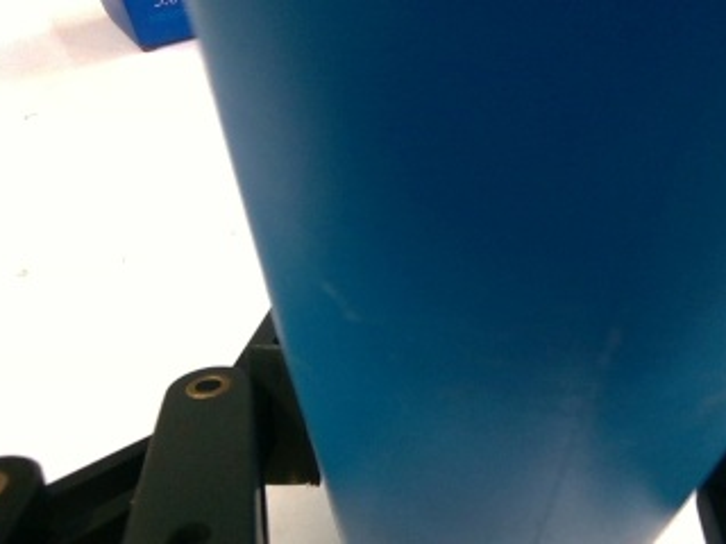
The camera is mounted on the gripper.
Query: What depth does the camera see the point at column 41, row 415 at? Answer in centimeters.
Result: 17.2 centimeters
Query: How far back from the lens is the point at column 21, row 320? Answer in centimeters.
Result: 20.3 centimeters
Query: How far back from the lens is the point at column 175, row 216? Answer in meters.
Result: 0.239 meters
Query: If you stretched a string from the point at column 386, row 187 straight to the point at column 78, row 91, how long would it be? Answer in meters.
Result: 0.376 meters
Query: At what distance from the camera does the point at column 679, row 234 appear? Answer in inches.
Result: 1.4 inches
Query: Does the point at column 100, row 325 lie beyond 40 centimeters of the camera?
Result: No
